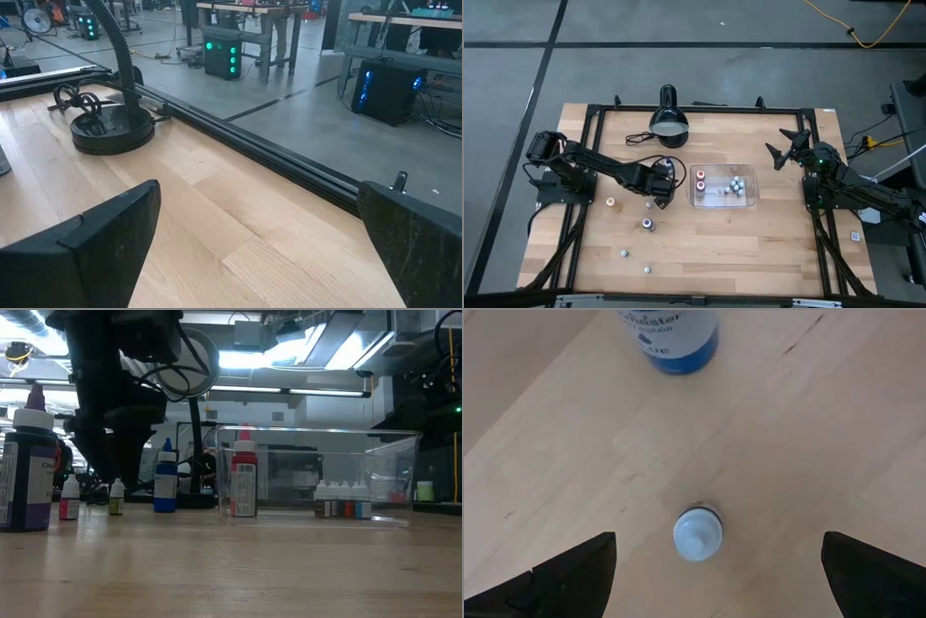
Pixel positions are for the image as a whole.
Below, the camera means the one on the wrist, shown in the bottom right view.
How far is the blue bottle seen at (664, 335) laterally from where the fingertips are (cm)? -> Left by 1.5 cm
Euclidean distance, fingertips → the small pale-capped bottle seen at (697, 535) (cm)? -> About 0.5 cm
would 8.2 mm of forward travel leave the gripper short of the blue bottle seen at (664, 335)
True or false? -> True
